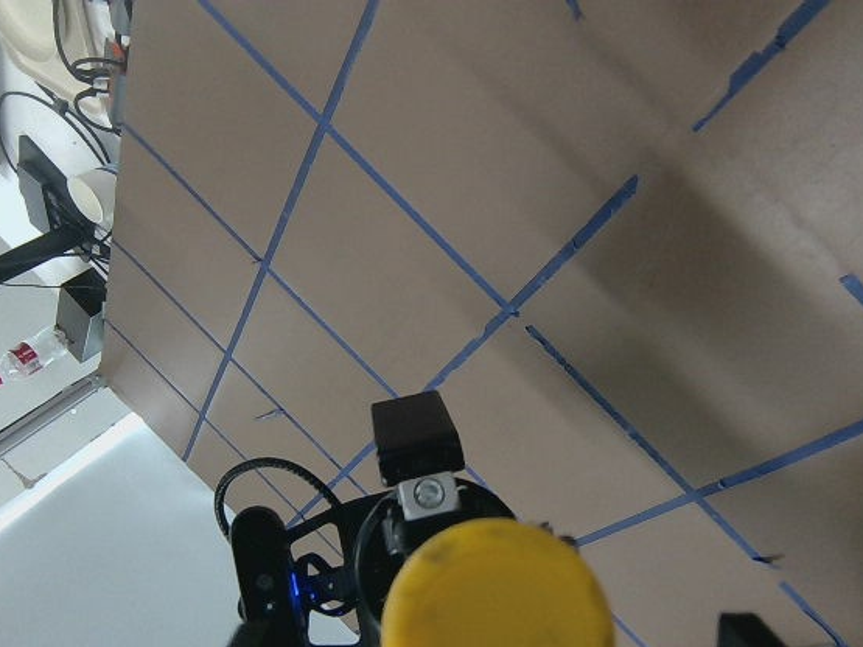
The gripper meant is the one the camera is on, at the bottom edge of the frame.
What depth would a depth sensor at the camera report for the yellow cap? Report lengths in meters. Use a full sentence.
The camera sees the yellow cap at a depth of 0.209 metres.

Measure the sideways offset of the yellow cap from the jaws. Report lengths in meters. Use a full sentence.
The horizontal offset in the image from the tool tip to the yellow cap is 0.004 metres right.

